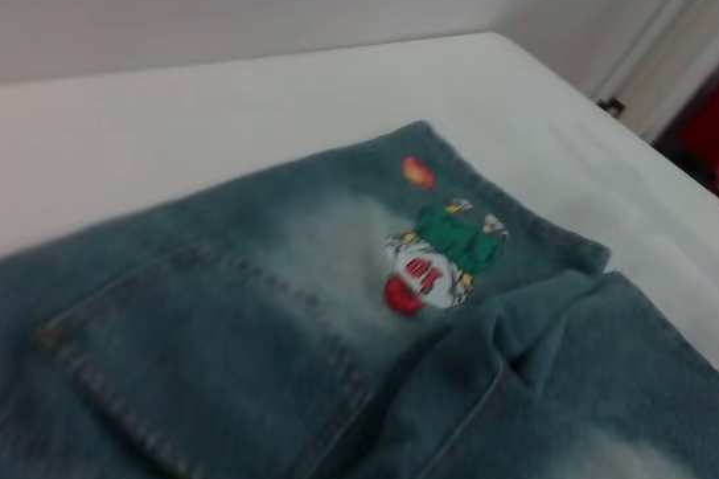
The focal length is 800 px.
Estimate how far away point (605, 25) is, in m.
1.253
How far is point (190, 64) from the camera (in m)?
0.549
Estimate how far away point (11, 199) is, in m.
0.386
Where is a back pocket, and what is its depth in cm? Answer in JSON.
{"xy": [216, 365], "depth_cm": 36.6}
